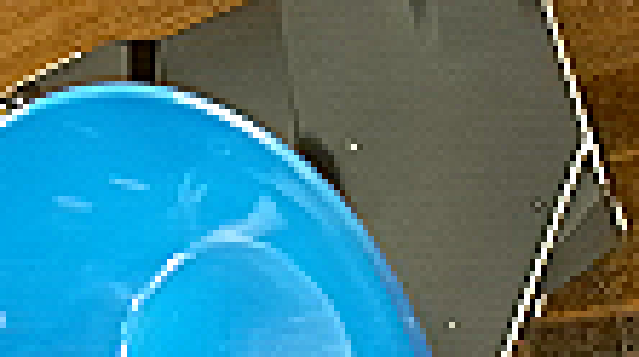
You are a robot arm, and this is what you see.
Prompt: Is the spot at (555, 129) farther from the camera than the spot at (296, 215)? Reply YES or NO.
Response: YES

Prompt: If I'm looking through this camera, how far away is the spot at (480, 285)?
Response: 0.376m

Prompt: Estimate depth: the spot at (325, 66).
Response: 0.479m

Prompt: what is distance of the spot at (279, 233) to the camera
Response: 0.164m

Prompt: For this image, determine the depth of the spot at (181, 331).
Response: 0.184m

